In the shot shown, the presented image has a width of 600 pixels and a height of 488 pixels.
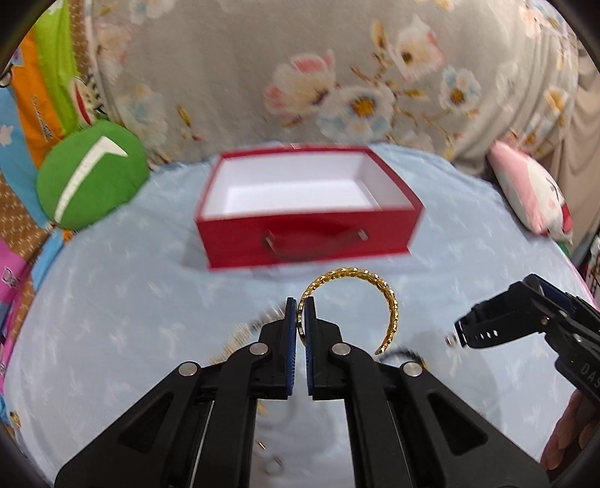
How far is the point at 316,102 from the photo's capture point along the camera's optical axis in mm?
511

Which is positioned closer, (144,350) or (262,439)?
(262,439)

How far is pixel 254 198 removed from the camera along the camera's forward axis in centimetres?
47.4

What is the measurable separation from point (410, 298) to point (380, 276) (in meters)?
0.06

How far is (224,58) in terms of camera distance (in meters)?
0.39

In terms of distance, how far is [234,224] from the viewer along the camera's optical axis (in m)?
0.28

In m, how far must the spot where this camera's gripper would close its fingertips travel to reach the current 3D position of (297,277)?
0.19

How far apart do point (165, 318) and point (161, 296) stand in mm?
40

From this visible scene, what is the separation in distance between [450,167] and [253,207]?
0.59 metres

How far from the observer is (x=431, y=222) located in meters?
0.43

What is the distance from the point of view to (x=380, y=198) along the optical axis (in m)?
0.45

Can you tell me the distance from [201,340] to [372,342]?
0.20 meters

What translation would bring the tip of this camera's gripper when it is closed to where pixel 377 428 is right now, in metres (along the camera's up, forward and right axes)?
(-0.009, -0.091, 0.019)

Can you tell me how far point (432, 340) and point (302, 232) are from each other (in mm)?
225

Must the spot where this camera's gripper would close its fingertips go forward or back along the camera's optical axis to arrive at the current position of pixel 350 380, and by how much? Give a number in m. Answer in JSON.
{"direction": "back", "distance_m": 0.070}

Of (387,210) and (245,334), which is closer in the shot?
(245,334)

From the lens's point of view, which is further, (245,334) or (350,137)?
(350,137)

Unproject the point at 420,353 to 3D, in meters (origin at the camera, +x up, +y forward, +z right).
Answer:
(-0.133, 0.229, 0.146)

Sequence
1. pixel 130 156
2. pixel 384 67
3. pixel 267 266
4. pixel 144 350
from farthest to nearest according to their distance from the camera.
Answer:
1. pixel 130 156
2. pixel 384 67
3. pixel 267 266
4. pixel 144 350

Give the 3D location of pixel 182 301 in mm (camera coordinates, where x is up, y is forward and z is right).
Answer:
(-80, 283, -163)

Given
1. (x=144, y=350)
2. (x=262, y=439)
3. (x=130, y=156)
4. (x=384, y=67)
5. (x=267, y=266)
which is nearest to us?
(x=262, y=439)

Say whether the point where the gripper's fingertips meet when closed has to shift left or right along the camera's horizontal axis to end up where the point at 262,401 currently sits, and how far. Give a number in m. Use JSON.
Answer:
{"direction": "left", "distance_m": 0.038}

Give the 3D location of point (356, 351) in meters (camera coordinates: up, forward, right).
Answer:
(-0.037, 0.072, 0.019)

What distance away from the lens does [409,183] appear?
52.7cm

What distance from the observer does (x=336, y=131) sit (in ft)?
1.93

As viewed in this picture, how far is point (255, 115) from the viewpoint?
0.53 meters

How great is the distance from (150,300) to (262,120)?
50.0 cm
